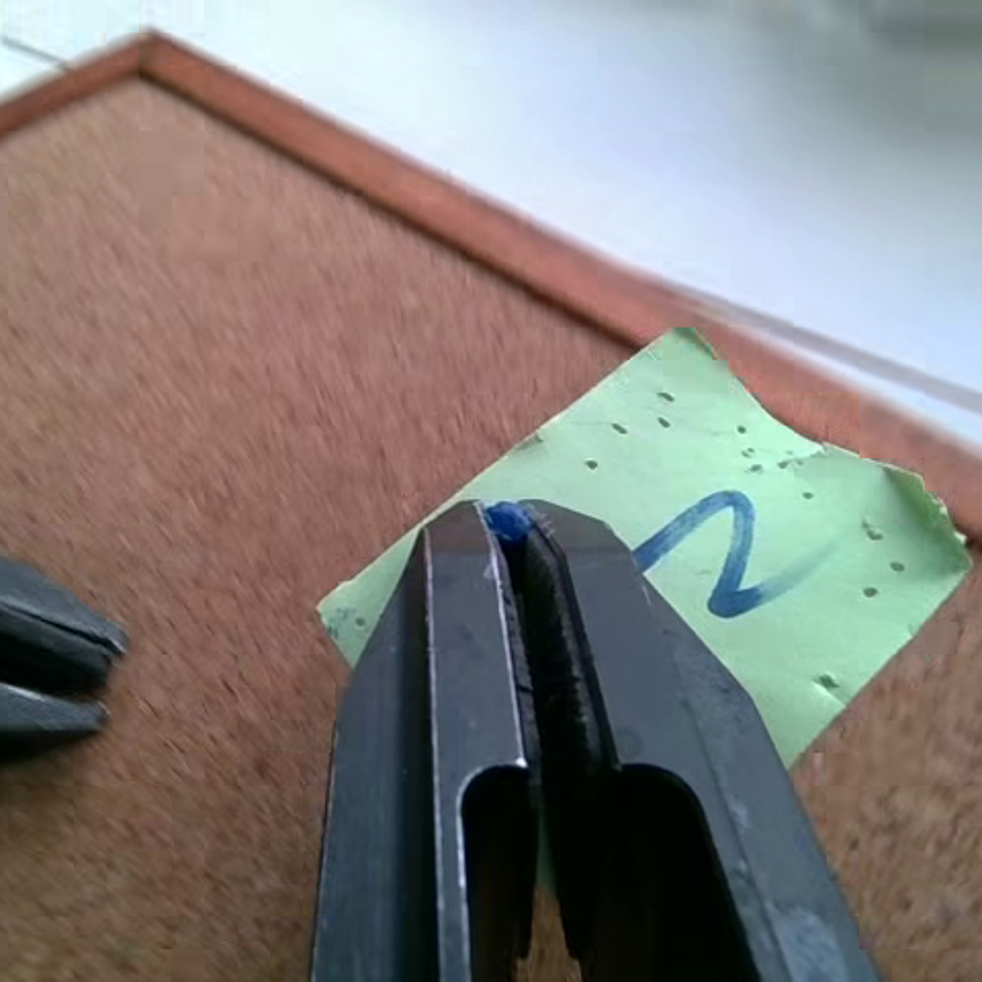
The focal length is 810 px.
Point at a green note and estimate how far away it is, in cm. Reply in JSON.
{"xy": [858, 553], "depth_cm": 10.0}
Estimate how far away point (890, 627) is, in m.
0.10
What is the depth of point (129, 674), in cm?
13.6
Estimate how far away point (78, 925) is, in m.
0.11
